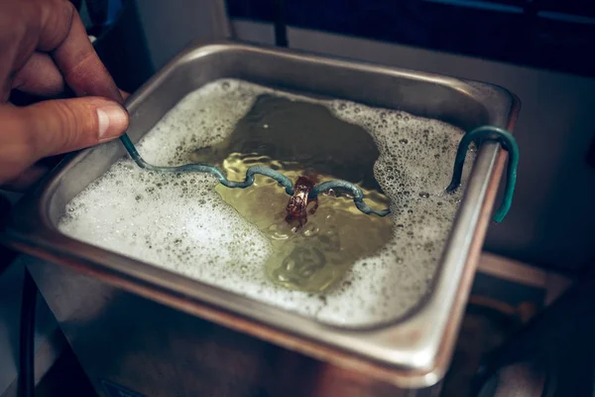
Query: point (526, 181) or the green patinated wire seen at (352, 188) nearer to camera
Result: The green patinated wire seen at (352, 188)
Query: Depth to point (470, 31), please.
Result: 38.9 cm
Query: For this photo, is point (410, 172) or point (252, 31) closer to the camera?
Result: Point (410, 172)
